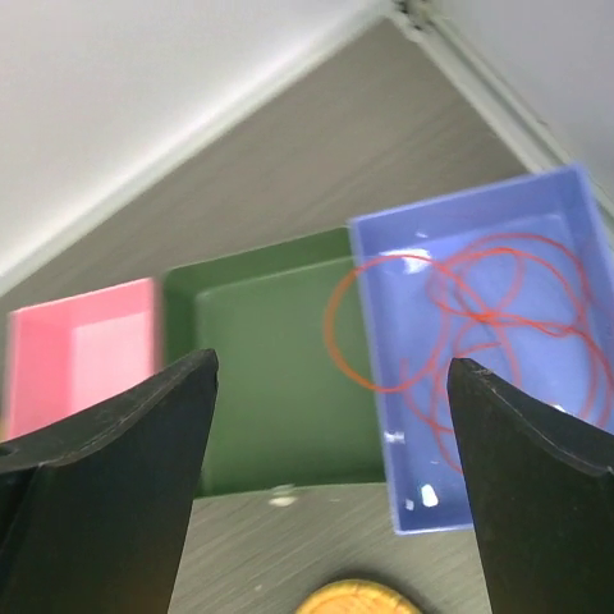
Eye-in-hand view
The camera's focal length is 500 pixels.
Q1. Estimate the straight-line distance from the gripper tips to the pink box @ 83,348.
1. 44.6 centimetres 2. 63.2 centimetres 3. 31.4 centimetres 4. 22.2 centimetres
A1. 1

